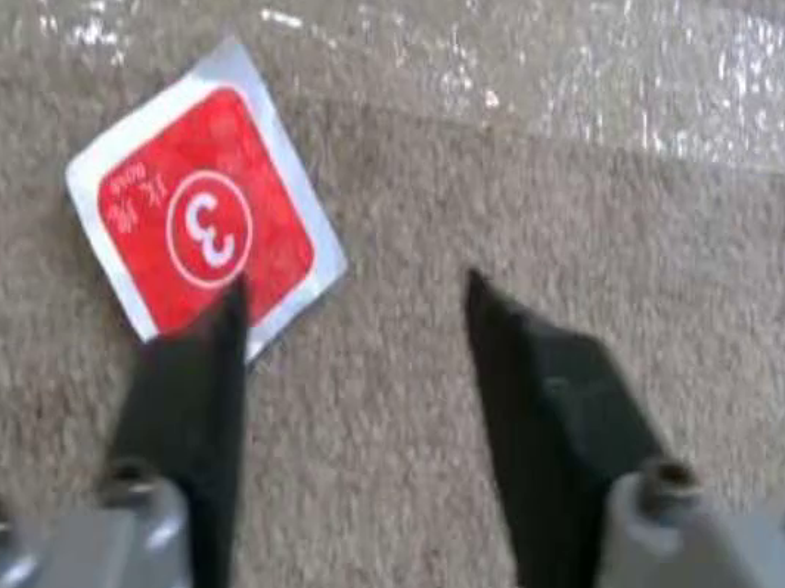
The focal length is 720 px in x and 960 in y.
**How wide does the hand have to open to take the red card at (205, 212)? Tell me briefly.**
Somewhere near 5.7 centimetres.

**depth from camera for the red card at (205, 212)
Tell me briefly.**
Roughly 18.4 centimetres from the viewpoint.

